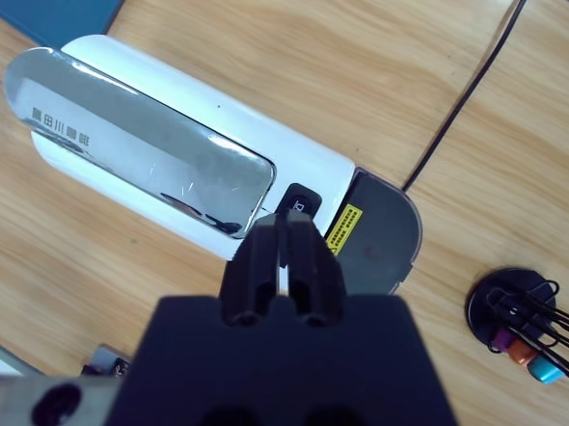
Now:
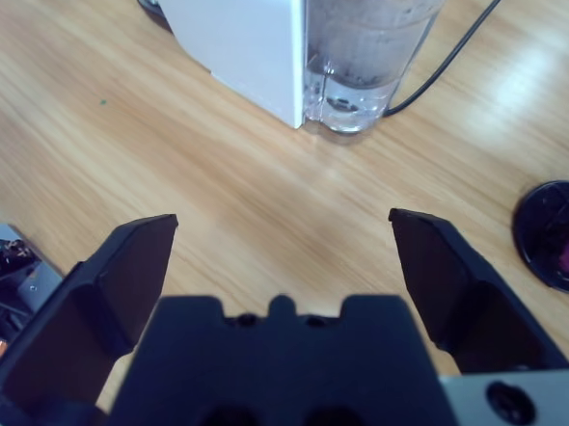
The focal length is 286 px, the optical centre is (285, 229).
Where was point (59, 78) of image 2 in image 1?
[87, 223]
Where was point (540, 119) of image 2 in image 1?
[498, 212]
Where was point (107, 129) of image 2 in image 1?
[145, 264]
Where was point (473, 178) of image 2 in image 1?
[436, 272]
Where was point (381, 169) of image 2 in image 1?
hidden
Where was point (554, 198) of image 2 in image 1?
[498, 285]
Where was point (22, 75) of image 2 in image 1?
[53, 222]
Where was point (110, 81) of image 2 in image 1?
[132, 221]
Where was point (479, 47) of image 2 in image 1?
[448, 144]
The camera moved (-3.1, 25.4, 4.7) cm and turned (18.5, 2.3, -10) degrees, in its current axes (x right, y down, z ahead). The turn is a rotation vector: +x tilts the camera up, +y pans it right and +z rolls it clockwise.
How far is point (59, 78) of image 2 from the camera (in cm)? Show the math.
Same point in image 1: (87, 223)
Lens distortion: small
With the camera's turn undone = (87, 223) rotated by (-18.5, -2.3, 10) degrees = (60, 280)
Parallax in y = 280 - 78 = 202 px
Pixels from centre = 280 - 229 = 51 px
Depth = (focal length * move down - pixels from centre * move ahead) / parallax = (286 * 25.4 - 51 * 4.7) / 202 = (7264.4 - 239.7) / 202 = 7024.7 / 202 = 34.8 cm
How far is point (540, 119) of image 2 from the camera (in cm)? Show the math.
Same point in image 1: (498, 212)
Lens distortion: too large to triangulate
Estimated depth: about 29.8 cm
